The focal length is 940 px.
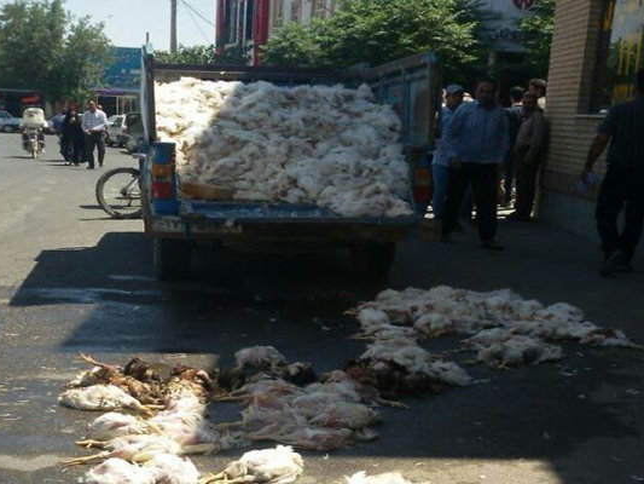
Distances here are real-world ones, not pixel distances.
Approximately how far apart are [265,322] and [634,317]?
285cm

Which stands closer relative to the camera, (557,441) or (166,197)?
(557,441)

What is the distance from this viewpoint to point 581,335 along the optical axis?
21.3 feet

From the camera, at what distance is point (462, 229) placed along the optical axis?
1201 cm

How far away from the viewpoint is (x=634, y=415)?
4.97m

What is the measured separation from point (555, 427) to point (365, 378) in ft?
3.63

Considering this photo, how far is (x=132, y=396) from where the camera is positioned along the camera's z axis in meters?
5.09

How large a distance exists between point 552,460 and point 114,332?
350 cm

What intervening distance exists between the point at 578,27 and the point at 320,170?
19.6 ft

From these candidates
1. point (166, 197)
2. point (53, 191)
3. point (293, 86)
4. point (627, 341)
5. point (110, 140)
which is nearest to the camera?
point (627, 341)

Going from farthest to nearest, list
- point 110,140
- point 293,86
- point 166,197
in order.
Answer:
point 110,140 → point 293,86 → point 166,197

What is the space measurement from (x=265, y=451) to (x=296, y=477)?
0.19m

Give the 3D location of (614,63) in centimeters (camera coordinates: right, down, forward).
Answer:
(363, -221, 1165)

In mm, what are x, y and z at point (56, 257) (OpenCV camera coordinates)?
(-2794, 159, 9926)

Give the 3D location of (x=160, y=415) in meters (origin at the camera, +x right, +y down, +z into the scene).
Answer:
(-0.82, 0.87, 4.75)

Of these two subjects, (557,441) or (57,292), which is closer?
(557,441)

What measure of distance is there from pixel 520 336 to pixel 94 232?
6974 mm

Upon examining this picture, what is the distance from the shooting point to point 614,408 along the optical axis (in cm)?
509

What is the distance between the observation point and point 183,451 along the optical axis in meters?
4.32

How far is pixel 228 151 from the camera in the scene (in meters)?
8.53

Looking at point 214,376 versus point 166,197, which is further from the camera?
point 166,197

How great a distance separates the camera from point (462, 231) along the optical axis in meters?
12.0

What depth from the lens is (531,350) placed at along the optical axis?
238 inches
